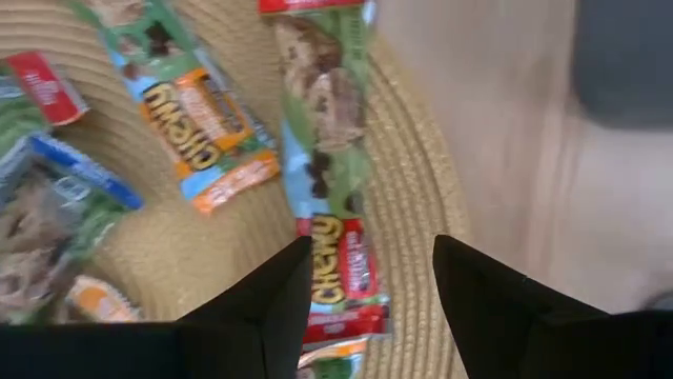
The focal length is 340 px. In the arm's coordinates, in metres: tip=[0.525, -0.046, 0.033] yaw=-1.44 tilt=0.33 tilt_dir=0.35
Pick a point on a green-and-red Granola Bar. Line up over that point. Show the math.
Green-and-red Granola Bar: pixel (334, 190)
Where the gripper would land: (369, 234)
Error right in the image ≈ -0.013 m
Error up in the image ≈ 0.018 m
Image right, in the arm's axes = (cos(yaw), sin(yaw)) = (cos(-1.44), sin(-1.44)) = (0.130, -0.991)
Image up, in the arm's axes = (-sin(yaw), cos(yaw)) = (0.991, 0.130)
Move = error right * image right + error up * image up = -0.013 * (0.130, -0.991) + 0.018 * (0.991, 0.130) = (0.016, 0.015) m
Goal = tip + move = (0.525, -0.046) + (0.016, 0.015) = (0.541, -0.031) m
Length of the move = sqrt(0.016^2 + 0.015^2) = 0.022 m
Already lined up (within 0.02 m)? 0.022 >= 0.02, so no
